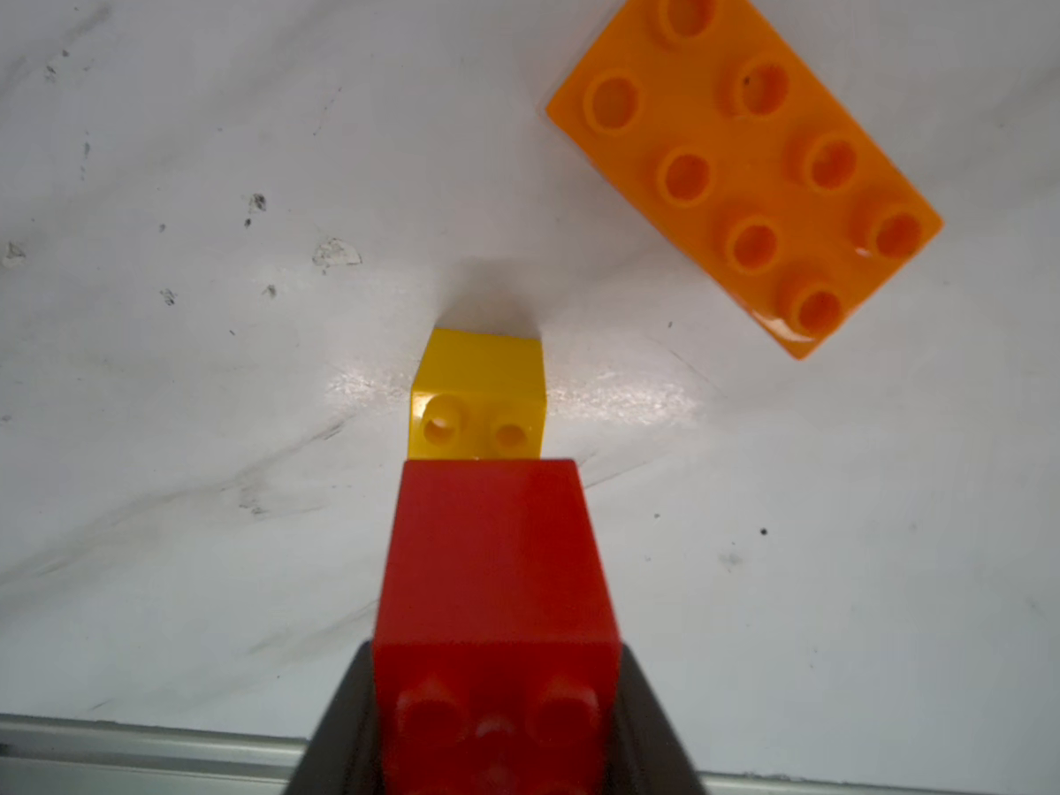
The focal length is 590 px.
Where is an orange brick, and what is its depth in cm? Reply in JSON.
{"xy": [697, 111], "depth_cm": 9.6}
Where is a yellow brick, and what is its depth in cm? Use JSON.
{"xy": [479, 387], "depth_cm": 13.6}
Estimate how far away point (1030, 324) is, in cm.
16.4
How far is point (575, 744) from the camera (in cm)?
7.1
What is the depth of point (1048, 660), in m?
0.201
